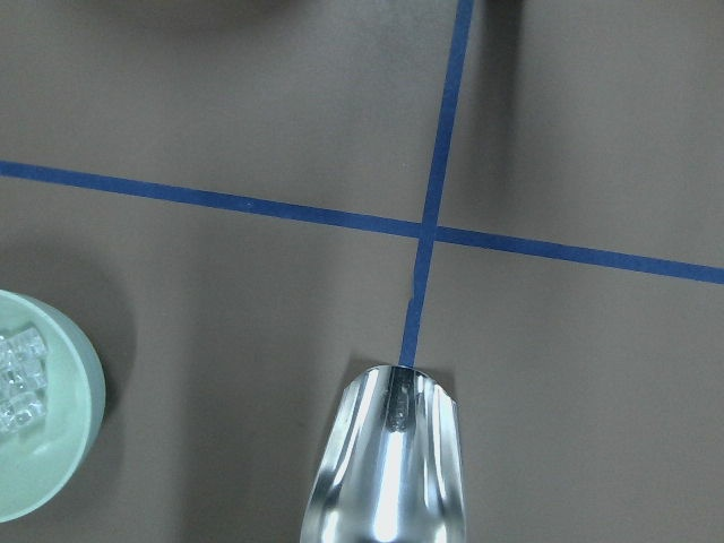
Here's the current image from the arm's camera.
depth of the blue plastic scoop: not in this picture
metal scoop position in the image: 387,463
